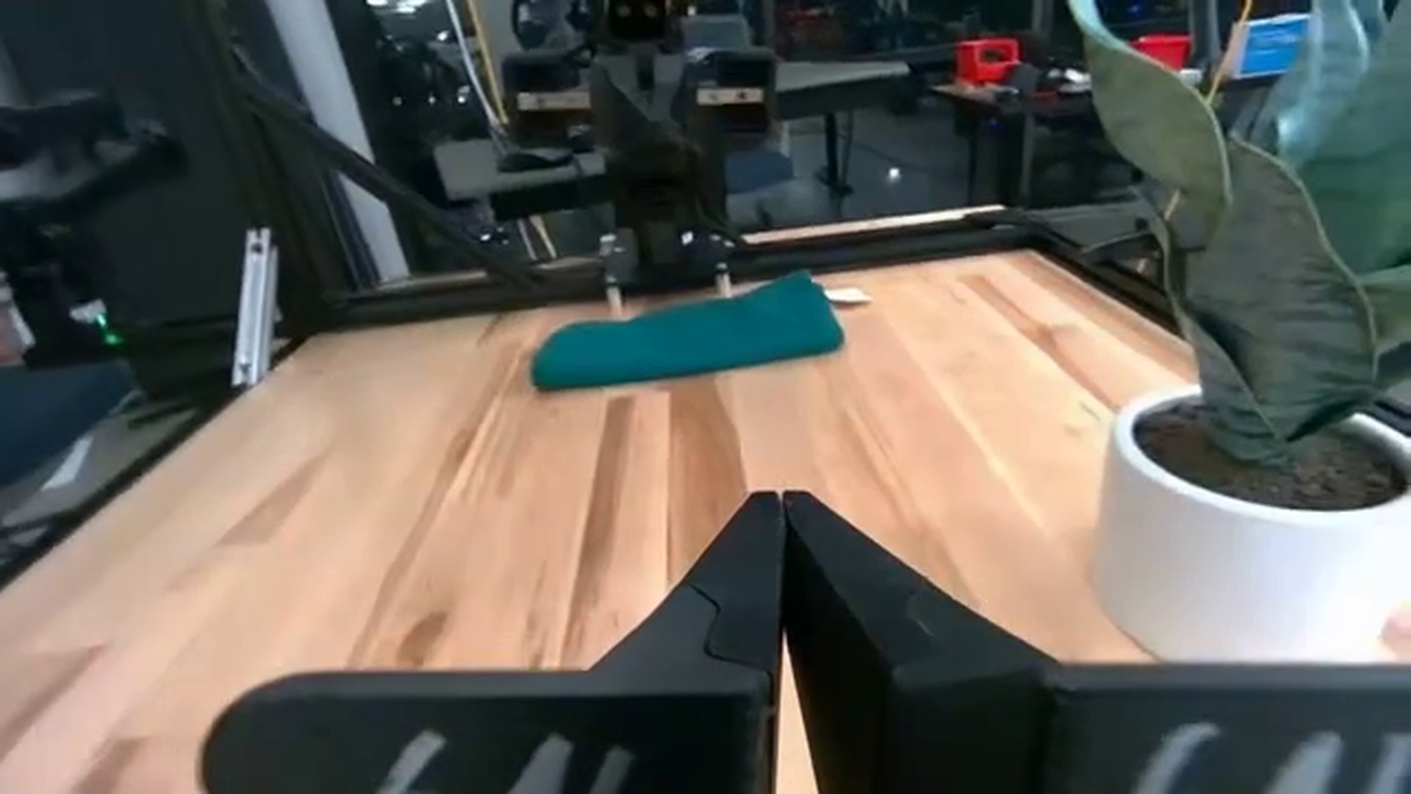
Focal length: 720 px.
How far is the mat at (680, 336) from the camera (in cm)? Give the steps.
Physical size ~ 24.3 cm
Endpoints: (533, 363), (832, 309)
Apparent size = sqrt((832 - 533)**2 + (363 - 309)**2) = 304 px
Depth = focal length * physical size / apparent size = 720 * 24.3 / 304 = 57.6 cm
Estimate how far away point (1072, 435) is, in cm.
40.0
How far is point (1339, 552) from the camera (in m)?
0.219
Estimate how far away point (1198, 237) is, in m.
0.212
